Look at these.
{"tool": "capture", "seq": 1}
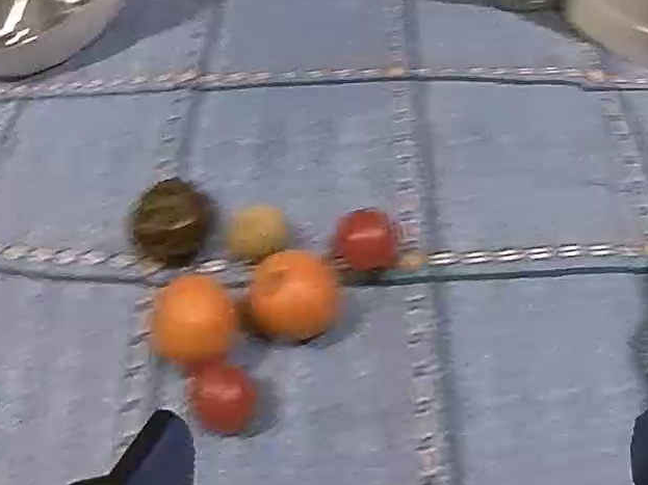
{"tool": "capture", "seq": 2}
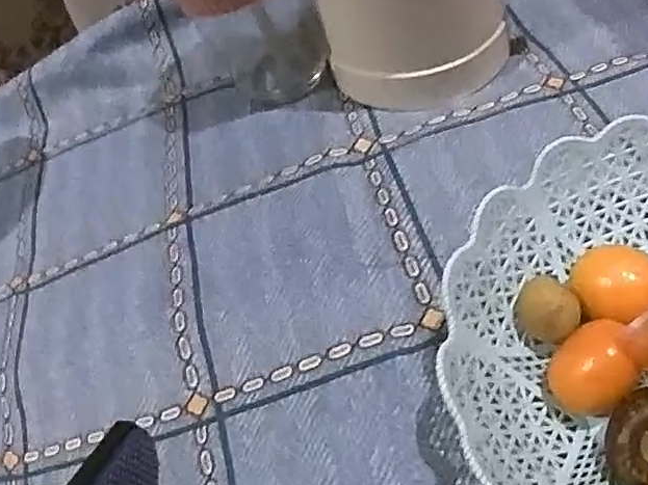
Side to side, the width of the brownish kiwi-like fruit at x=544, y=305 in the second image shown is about 2.9 cm.
